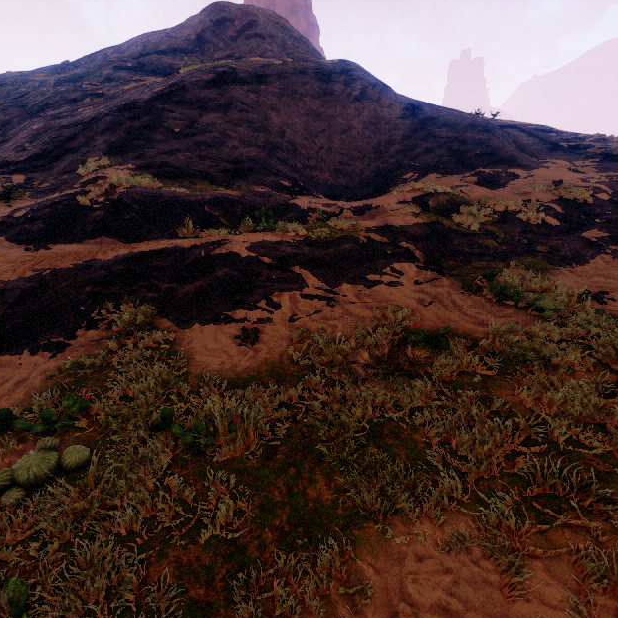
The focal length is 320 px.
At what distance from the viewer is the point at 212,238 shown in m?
7.10

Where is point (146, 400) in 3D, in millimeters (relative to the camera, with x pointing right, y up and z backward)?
(-1962, -1109, -3831)

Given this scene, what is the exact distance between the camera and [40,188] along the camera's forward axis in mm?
10292

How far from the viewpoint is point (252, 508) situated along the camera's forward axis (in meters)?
2.46

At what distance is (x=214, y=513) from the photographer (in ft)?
7.92

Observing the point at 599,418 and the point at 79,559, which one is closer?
the point at 79,559

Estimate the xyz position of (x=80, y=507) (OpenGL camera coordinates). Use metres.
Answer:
(-1.75, -1.52, -2.42)

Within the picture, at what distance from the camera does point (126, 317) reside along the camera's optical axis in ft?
17.7

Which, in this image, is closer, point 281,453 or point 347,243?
point 281,453

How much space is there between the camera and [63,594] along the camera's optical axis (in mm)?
1876

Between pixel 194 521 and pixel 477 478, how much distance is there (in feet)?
7.30

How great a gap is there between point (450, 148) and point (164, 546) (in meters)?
17.8

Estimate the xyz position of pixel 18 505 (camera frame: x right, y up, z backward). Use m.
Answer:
(-2.44, -1.65, -2.65)

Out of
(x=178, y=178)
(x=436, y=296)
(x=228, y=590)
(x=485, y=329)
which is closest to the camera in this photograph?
(x=228, y=590)

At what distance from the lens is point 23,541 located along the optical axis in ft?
7.63

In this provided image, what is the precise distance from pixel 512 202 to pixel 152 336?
10.8 m

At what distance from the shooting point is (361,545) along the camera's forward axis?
208 cm

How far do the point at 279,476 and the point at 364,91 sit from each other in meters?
19.2

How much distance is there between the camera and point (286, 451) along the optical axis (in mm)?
3011

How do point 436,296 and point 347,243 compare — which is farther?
point 347,243

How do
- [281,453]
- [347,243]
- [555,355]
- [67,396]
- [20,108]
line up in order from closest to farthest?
1. [281,453]
2. [67,396]
3. [555,355]
4. [347,243]
5. [20,108]

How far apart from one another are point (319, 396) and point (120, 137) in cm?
1303

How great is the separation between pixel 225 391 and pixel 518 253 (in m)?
8.34
